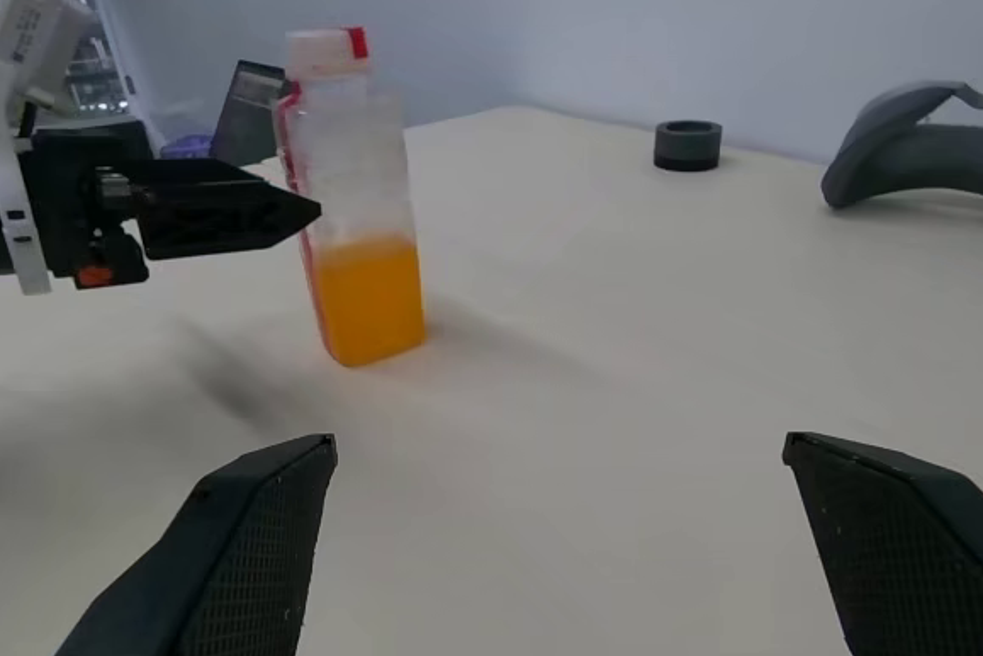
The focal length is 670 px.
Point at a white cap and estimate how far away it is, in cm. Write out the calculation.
Position in the image: (330, 51)
Edges: (288, 57), (368, 48)
Size in pixels = √((368 − 288)² + (57 − 48)²) = 81 px
Physical size ≈ 3.5 cm
Depth = focal length × physical size ÷ size in pixels = 670 × 3.5 ÷ 81 = 29.0 cm
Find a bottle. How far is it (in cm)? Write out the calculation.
Position in the image: (338, 128)
Edges: (326, 31), (371, 362)
Size in pixels = √((371 − 326)² + (362 − 31)²) = 334 px
Physical size ≈ 16.2 cm
Depth = focal length × physical size ÷ size in pixels = 670 × 16.2 ÷ 334 = 32.5 cm
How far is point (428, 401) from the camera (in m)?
0.339
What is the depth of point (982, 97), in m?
0.455
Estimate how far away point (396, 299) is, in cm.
36.2
